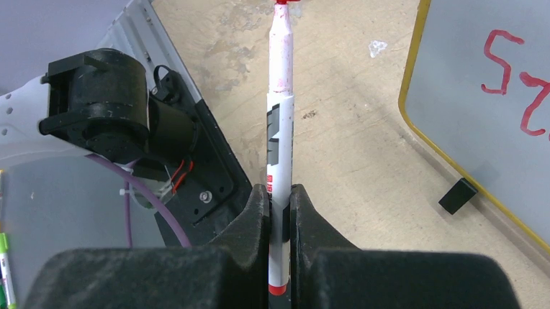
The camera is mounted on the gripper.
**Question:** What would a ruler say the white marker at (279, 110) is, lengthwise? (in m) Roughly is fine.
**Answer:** 0.11

